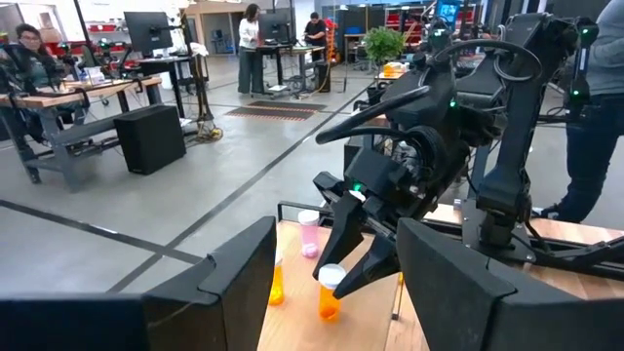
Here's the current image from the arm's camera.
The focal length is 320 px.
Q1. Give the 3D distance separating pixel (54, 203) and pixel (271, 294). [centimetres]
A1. Straight line: 306.6 centimetres.

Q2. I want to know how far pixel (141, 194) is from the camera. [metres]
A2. Depth: 2.686 metres.

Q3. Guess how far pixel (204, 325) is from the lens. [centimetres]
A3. 4.9 centimetres or so.

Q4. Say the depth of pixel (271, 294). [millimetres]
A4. The depth is 352 millimetres.

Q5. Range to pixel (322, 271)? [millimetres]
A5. Close to 321 millimetres.

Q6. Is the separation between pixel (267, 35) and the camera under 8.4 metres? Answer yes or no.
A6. yes

